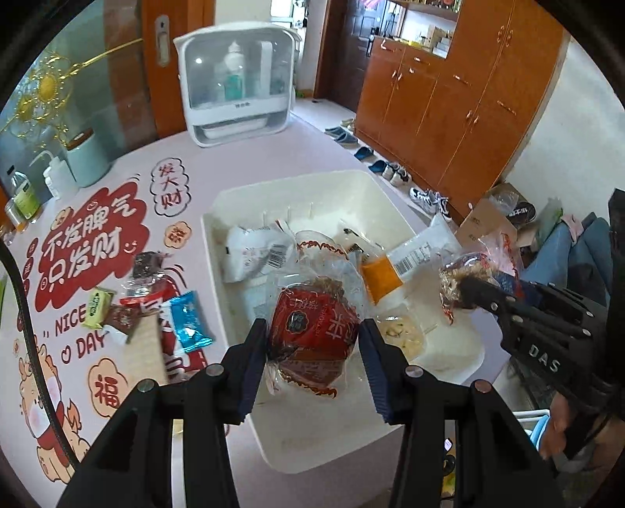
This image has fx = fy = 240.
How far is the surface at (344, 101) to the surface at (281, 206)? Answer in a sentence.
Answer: Going straight from the surface at (344, 101) to the surface at (281, 206) covers 296.6 centimeters.
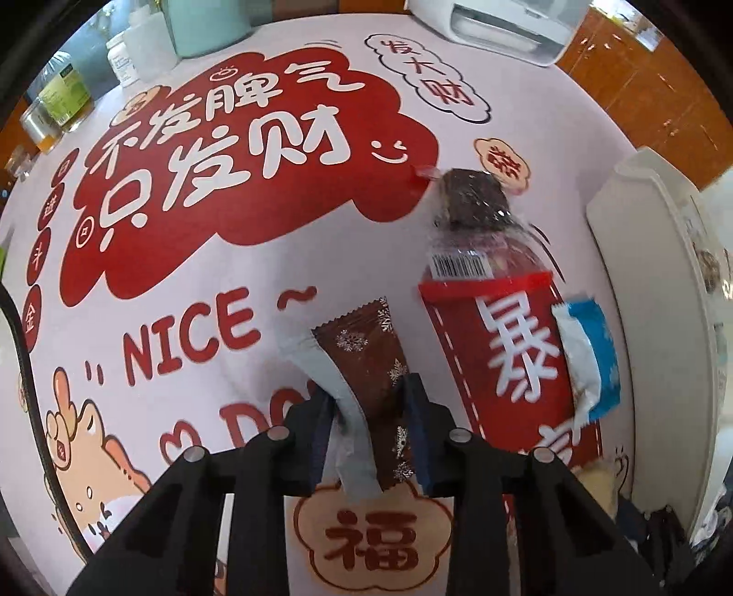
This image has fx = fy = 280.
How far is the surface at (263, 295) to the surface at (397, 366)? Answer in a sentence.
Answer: Going straight from the surface at (263, 295) to the surface at (397, 366) covers 7.4 centimeters.
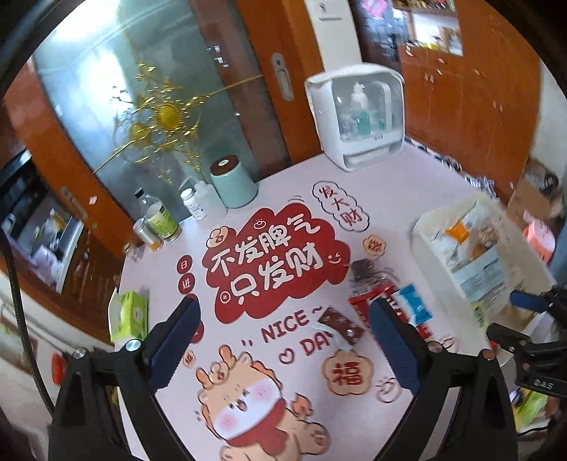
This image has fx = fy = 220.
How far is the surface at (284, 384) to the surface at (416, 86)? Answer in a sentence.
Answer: Going straight from the surface at (284, 384) to the surface at (416, 86) covers 232.8 centimeters.
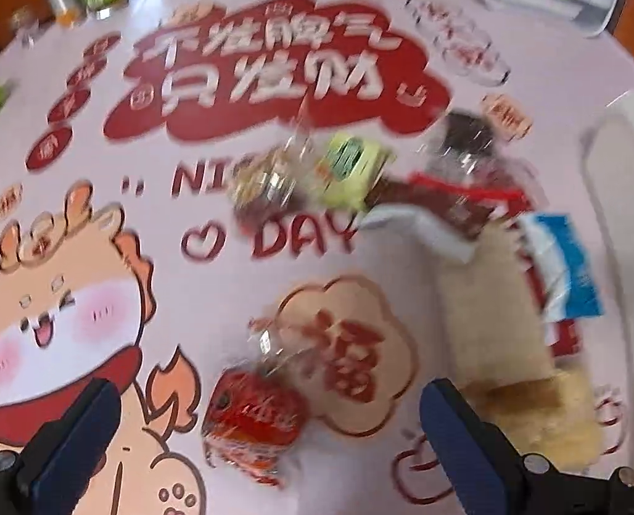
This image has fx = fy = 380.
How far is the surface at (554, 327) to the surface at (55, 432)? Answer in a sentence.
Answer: Going straight from the surface at (554, 327) to the surface at (55, 432) covers 25.8 centimeters.
